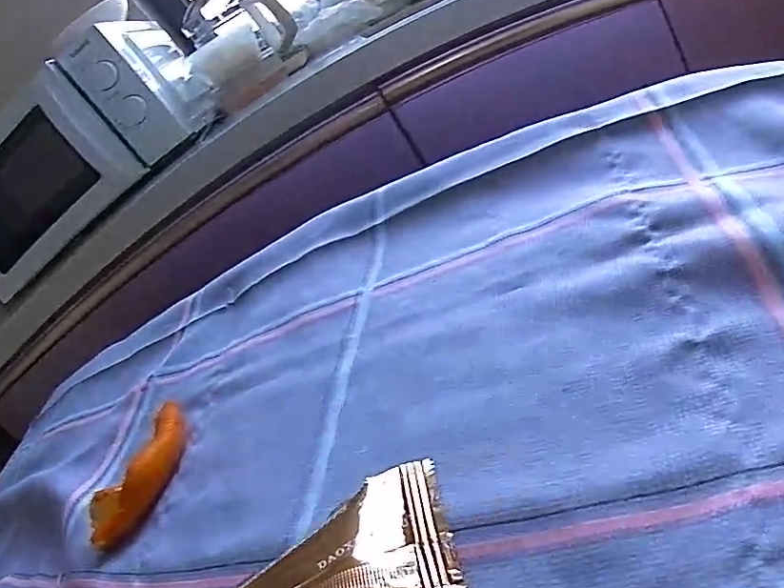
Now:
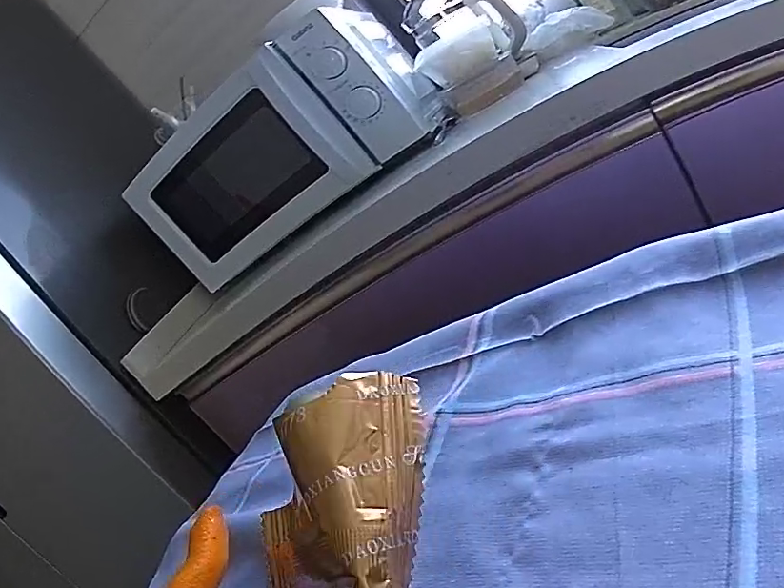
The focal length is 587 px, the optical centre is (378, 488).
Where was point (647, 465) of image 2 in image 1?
[274, 386]
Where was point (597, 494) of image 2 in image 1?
[238, 415]
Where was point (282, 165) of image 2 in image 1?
[59, 175]
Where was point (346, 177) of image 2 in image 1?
[117, 182]
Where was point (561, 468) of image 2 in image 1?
[221, 402]
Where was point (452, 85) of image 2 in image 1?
[219, 85]
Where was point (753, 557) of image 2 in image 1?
[330, 436]
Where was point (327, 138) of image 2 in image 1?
[98, 147]
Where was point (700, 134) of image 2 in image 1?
[430, 105]
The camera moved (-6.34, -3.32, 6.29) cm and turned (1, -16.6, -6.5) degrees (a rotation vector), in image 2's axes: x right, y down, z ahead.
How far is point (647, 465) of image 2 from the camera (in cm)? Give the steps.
Same point in image 1: (274, 386)
Lens distortion: too large to triangulate
Estimated depth ≈ 19.7 cm
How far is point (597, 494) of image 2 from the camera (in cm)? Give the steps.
Same point in image 1: (238, 415)
Lens distortion: too large to triangulate
Estimated depth ≈ 20.5 cm
